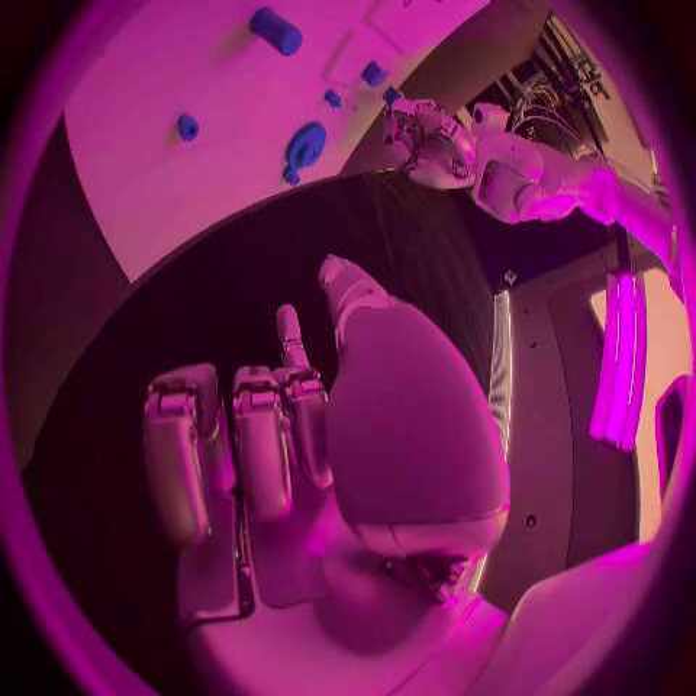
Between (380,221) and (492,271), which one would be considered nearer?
(380,221)

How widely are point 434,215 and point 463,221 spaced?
979 mm

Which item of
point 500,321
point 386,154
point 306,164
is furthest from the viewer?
point 500,321

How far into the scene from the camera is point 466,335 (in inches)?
53.30

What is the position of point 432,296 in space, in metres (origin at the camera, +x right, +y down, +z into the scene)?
(0.571, -0.259, 1.144)

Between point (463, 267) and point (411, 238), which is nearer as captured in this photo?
point (411, 238)

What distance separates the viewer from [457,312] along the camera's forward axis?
132.7cm

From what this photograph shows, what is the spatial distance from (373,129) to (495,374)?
6.254 feet

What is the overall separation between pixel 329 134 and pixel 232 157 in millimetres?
152

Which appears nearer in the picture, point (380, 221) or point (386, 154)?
point (386, 154)

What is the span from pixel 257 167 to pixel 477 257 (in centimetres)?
275.5

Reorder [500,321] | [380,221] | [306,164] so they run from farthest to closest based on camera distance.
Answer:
[500,321] → [380,221] → [306,164]

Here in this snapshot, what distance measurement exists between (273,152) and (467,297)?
181.2 centimetres

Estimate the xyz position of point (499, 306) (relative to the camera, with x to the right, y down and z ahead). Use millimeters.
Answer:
(1990, -416, 1988)

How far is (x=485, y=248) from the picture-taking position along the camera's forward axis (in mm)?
2018

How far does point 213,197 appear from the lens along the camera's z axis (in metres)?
0.17

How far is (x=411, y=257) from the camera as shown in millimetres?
1078

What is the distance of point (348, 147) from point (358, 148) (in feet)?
0.13

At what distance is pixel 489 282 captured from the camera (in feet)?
6.89

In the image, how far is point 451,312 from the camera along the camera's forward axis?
49.93 inches

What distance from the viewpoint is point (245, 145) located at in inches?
5.59

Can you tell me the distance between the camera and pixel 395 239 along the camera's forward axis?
1017 millimetres

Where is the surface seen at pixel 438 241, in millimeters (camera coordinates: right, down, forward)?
(783, -693, 1393)
